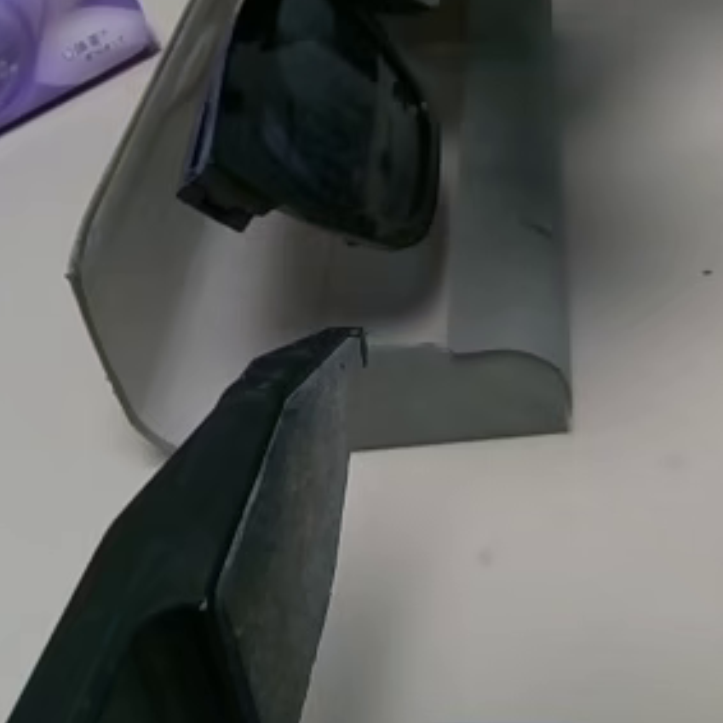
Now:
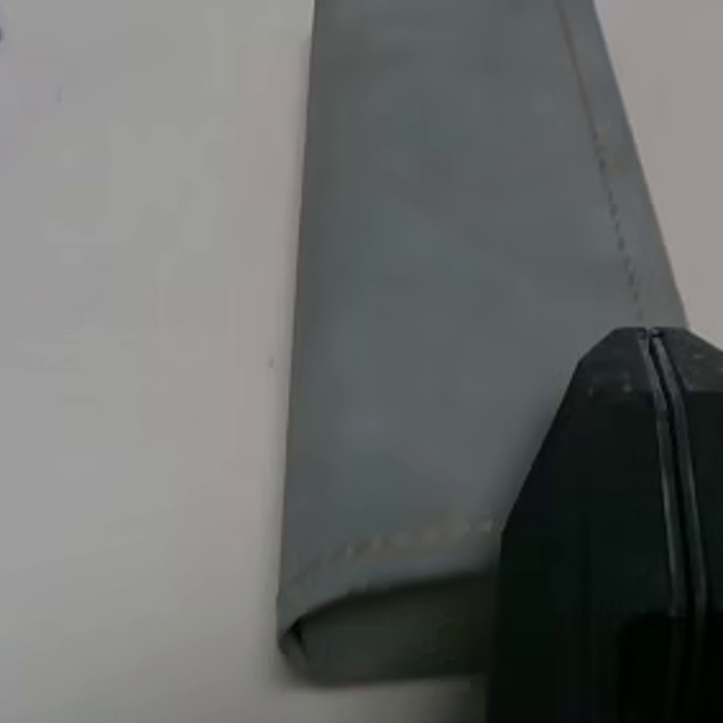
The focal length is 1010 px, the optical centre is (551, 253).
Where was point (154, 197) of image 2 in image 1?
hidden
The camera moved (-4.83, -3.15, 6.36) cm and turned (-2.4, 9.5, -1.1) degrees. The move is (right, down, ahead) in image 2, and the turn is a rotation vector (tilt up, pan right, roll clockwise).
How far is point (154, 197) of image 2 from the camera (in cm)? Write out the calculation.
In image 1: hidden, so can't triangulate
Depth ≈ 19.8 cm
